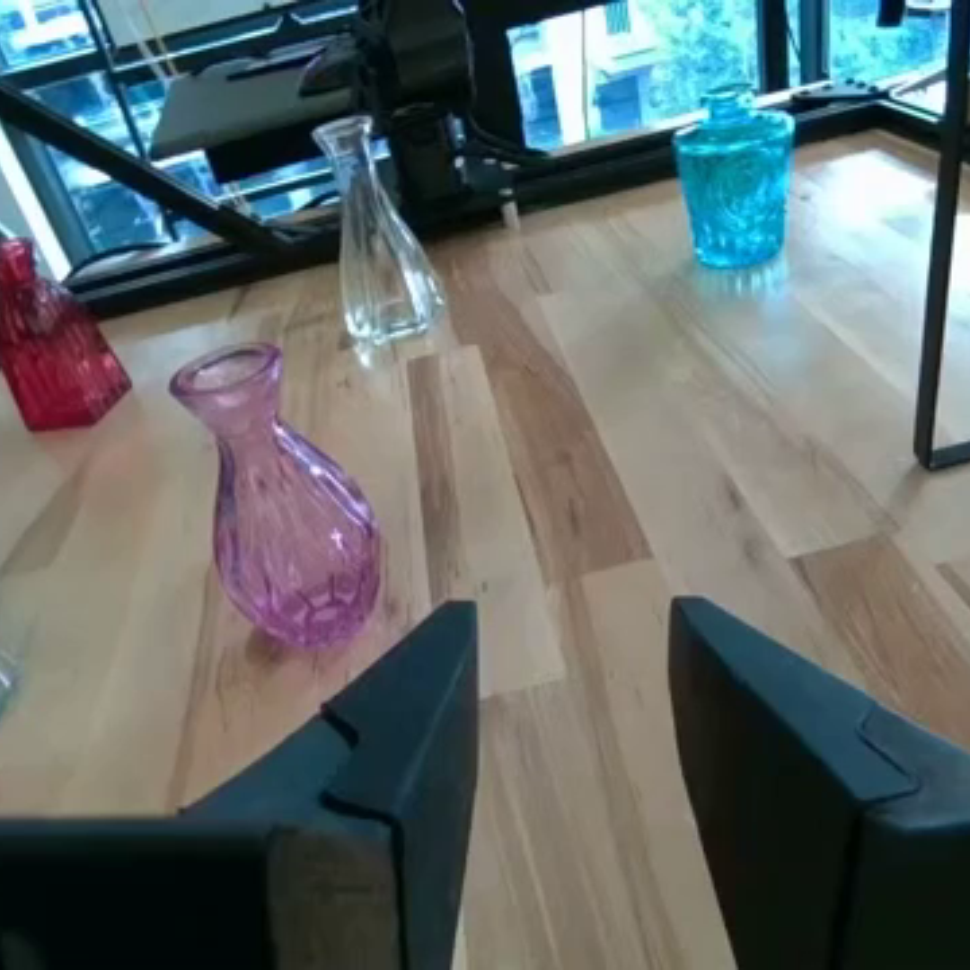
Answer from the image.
gripper axis vs the pink bottle-like vase at pixel 295,521: inside 45 millimetres?
=> nope
How much more must the gripper move forward for its fingers to be level with the pink bottle-like vase at pixel 295,521?
=> roughly 185 millimetres
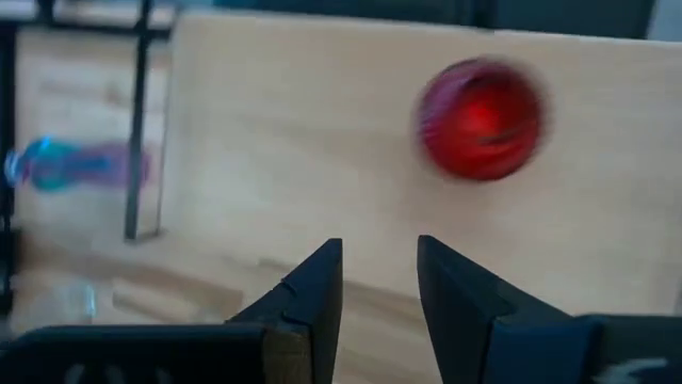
gripper axis vs the ribbed red vase: inside 30 millimetres?
=> nope
How much more must the gripper move forward for its fingers to be level with the ribbed red vase?
=> roughly 60 millimetres
